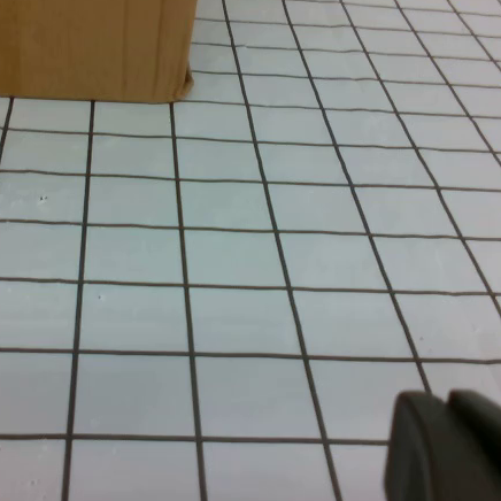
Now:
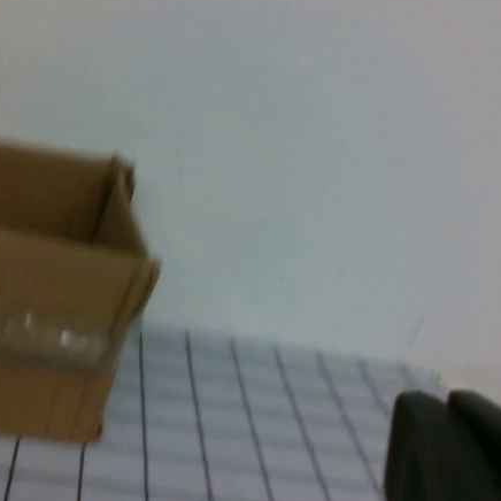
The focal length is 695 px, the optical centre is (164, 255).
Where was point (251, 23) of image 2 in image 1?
out of view
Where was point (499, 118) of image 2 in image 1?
out of view
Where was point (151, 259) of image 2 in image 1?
out of view
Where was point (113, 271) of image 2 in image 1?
out of view
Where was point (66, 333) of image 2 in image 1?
out of view
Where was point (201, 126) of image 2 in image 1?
out of view
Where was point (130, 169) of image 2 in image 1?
out of view
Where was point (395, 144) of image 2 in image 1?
out of view
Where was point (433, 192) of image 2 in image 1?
out of view
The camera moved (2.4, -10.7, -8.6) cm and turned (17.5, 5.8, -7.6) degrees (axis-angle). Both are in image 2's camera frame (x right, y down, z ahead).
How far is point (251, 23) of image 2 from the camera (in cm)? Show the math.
Same point in image 1: out of view, so can't triangulate
Depth by eye ≈ 56.8 cm
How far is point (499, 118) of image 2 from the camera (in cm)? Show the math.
Same point in image 1: out of view, so can't triangulate
Depth by eye ≈ 61.6 cm
